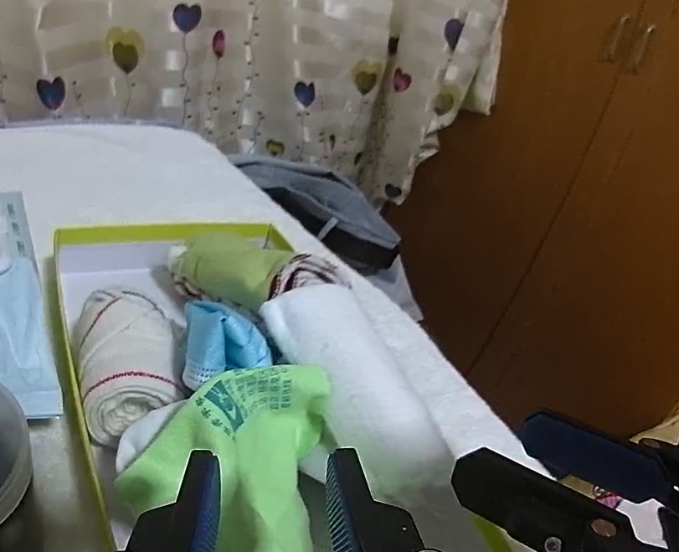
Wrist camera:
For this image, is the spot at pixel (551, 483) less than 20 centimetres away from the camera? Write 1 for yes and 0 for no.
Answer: 1
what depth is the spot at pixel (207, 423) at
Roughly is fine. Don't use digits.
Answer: Sixteen centimetres.
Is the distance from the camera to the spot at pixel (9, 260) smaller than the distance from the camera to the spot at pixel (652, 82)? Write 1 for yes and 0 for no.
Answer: 1
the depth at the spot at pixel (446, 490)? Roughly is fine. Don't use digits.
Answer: Nineteen centimetres.
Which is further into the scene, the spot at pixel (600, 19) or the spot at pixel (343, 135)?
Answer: The spot at pixel (343, 135).
